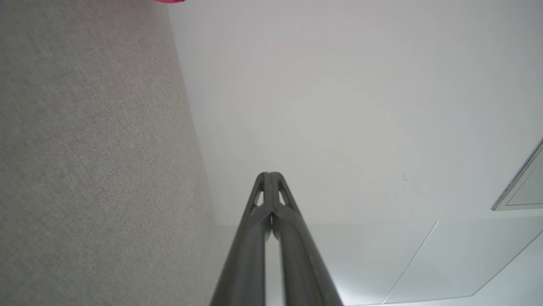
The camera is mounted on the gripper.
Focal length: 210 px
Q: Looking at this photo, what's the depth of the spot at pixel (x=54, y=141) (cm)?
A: about 13.6 centimetres
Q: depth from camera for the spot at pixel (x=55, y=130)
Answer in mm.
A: about 136 millimetres
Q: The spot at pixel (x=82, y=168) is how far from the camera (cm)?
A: about 15.6 centimetres
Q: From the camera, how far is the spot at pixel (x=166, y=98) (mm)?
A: about 290 millimetres
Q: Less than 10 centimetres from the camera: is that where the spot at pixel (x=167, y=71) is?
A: no
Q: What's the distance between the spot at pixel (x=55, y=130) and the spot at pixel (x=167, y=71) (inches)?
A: about 7.2 inches
